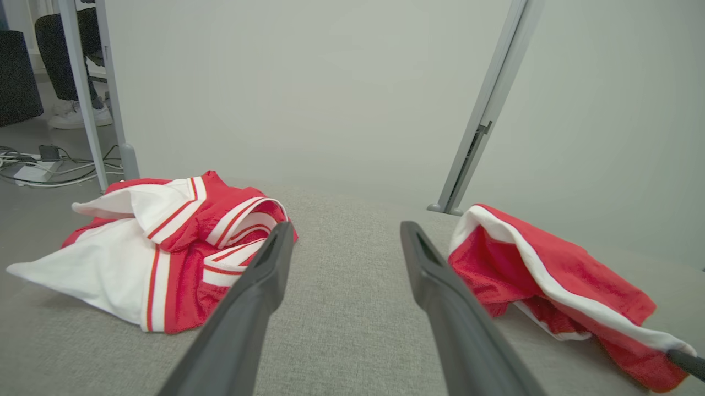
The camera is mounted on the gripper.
Need to know the nearer one: the spot at column 357, row 44 or the spot at column 280, row 241. spot at column 280, row 241
How far is it from the spot at column 248, row 140 over to the spot at column 425, row 66 (meters)? Digits only. 0.506
Which is farther away in this picture, the spot at column 331, row 168 or the spot at column 163, row 319? spot at column 331, row 168
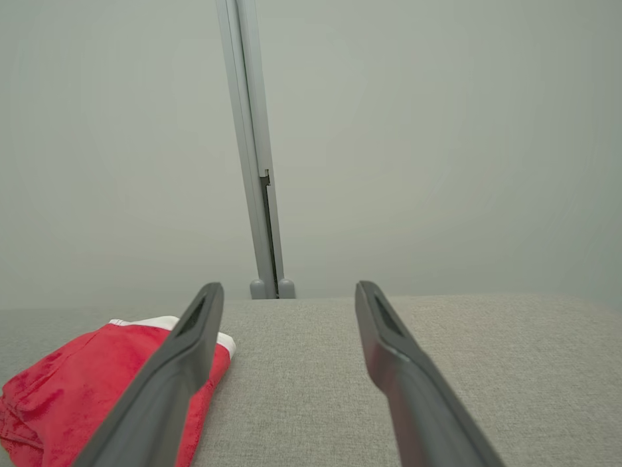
Need to know the nearer one: the spot at column 367, row 321 or the spot at column 68, row 148. spot at column 367, row 321
How far is it from the spot at column 466, row 393 over to the spot at column 367, row 321 (meters)? Digits only. 0.240
Which is farther away in this picture, the spot at column 330, row 414 or the spot at column 281, row 226? spot at column 281, row 226
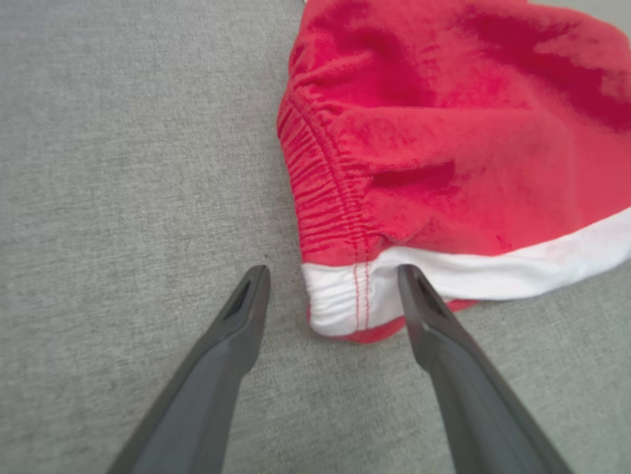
Need to know the nearer one: the spot at column 363, row 155 or the spot at column 569, row 164. spot at column 363, row 155
How far is it from the spot at column 279, row 83 over to the spot at column 226, row 420 (meters)? Digits only. 0.137
Which is farther away in this picture, the spot at column 475, row 46 or the spot at column 385, row 345? spot at column 475, row 46
